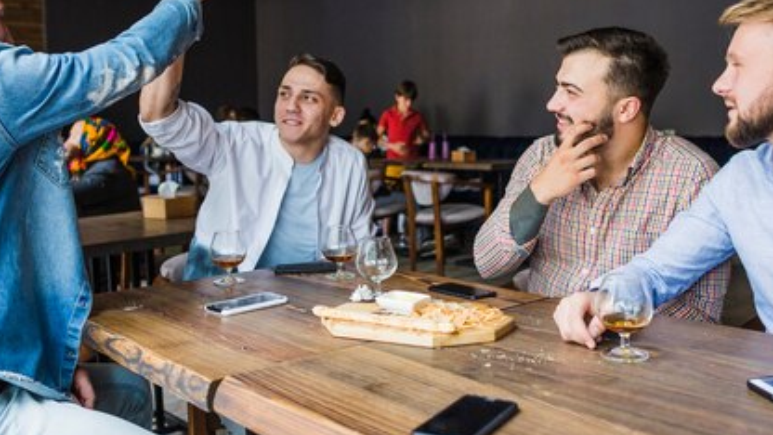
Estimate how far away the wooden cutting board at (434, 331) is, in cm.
142.7
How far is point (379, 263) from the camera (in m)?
1.715
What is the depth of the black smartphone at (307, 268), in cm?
214.2
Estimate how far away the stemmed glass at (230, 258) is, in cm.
193.9
